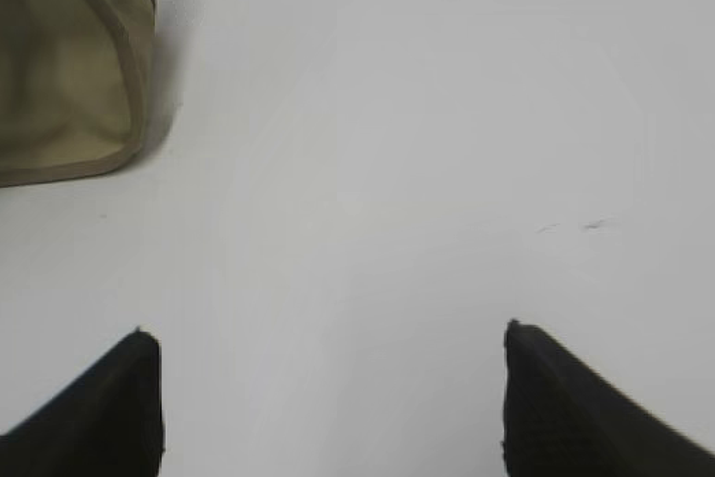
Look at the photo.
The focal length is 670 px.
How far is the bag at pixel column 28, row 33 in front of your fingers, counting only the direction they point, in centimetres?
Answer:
29.3 centimetres in the pointing direction.
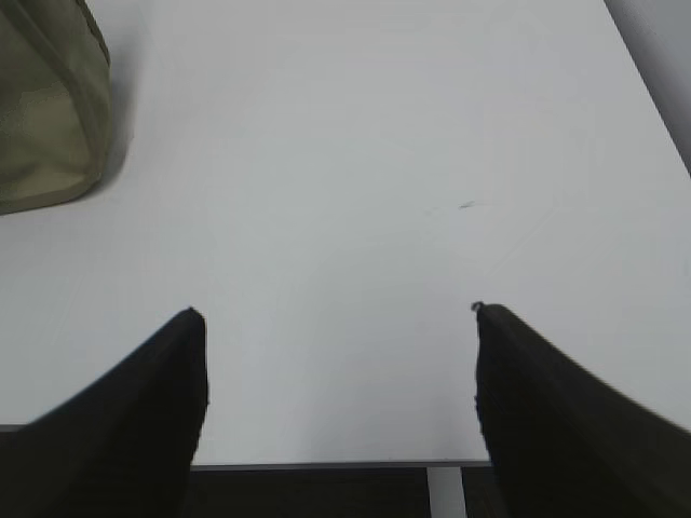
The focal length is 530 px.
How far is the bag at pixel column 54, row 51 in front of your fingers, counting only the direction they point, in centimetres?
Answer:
27.2 centimetres in the pointing direction.
